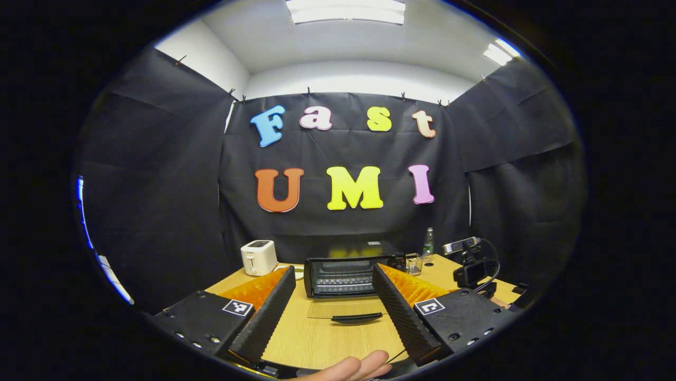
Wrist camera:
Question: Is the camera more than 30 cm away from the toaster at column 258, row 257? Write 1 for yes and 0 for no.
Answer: 1

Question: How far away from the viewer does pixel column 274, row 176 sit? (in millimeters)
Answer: 937 mm

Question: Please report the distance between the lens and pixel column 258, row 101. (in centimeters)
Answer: 101 cm

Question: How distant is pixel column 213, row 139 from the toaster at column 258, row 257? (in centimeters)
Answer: 79 cm

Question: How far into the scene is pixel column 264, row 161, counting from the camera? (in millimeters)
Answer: 965 mm

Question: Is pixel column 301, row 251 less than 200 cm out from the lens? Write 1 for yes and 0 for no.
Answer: 1

